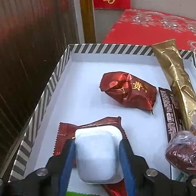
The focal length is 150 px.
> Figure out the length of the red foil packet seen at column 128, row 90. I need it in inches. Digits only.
3
